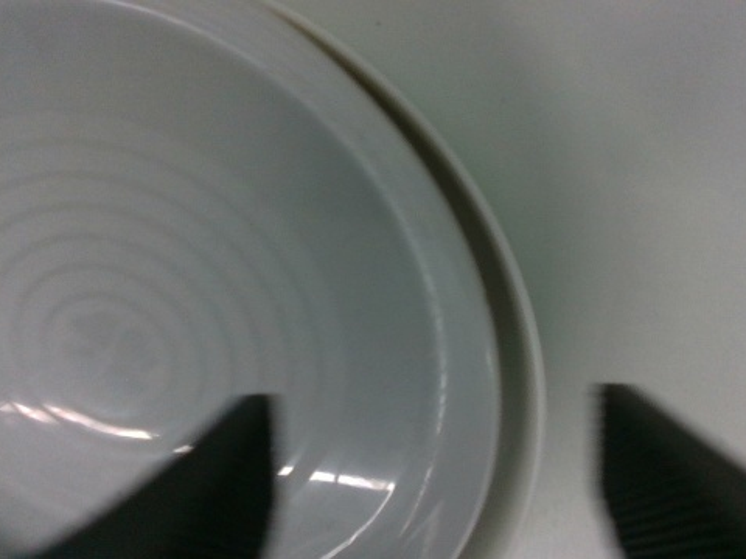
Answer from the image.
Left of the end effector or right of it, where's the white bowl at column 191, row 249?
It's left for the white bowl.
Which way, up or down in the wrist camera picture, should the jaws move so they point straight at the white bowl?
Camera frame says up.
how much further does the gripper need to advance to be level with the white bowl
Give it in millimeters. No need to be exact.
The white bowl: 64 millimetres.
